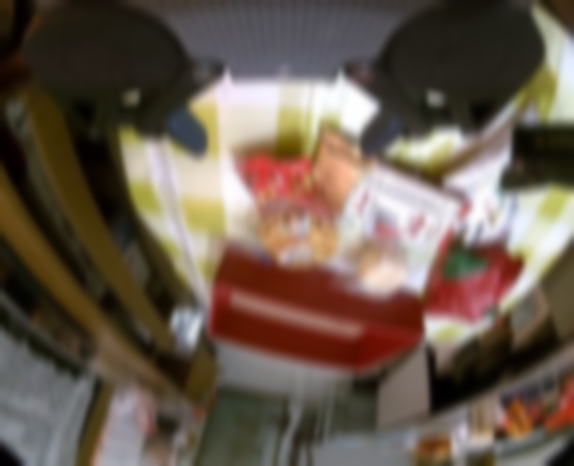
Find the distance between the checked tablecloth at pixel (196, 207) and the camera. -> Roughly 30.1cm.
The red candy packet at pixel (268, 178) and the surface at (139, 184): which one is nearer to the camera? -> The red candy packet at pixel (268, 178).
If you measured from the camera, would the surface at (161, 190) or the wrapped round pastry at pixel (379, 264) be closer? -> The wrapped round pastry at pixel (379, 264).
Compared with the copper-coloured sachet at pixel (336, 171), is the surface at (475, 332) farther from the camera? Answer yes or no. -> Yes.
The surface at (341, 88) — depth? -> Roughly 19.4cm.
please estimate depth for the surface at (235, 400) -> Roughly 200.4cm.
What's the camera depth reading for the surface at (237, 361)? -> Roughly 145.8cm.
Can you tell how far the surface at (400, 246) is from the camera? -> Roughly 27.9cm.
